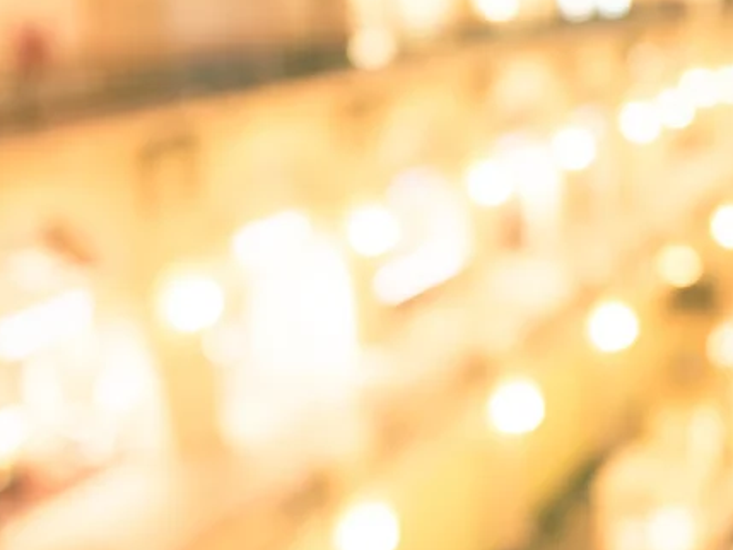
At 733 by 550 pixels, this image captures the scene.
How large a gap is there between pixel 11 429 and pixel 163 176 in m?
2.16

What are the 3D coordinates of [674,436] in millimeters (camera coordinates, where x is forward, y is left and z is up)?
(12350, -3691, -1937)

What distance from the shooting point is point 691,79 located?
18678mm

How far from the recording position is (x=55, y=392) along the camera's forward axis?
26.5 feet

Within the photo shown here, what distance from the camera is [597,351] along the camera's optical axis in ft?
39.4

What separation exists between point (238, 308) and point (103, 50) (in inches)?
98.8

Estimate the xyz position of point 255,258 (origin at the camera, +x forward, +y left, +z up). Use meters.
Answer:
(9.35, 0.98, 0.14)

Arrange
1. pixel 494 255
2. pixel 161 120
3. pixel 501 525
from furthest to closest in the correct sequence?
pixel 494 255, pixel 501 525, pixel 161 120

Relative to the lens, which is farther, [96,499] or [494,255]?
[494,255]

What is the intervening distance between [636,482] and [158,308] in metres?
5.14

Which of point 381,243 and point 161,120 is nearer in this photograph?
point 161,120

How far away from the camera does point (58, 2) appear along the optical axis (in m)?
8.15

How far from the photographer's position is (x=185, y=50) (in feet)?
29.4

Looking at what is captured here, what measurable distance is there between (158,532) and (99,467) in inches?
49.6

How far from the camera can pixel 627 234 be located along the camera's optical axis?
13447mm

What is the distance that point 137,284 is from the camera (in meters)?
7.88

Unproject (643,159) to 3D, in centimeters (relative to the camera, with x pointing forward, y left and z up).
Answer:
(1675, -446, 186)

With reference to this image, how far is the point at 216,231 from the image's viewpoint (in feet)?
28.0

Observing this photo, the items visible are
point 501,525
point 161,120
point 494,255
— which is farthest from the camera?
point 494,255

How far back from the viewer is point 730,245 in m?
14.7

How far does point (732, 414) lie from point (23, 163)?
29.5ft

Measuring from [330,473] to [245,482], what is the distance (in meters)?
0.70

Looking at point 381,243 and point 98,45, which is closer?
point 98,45
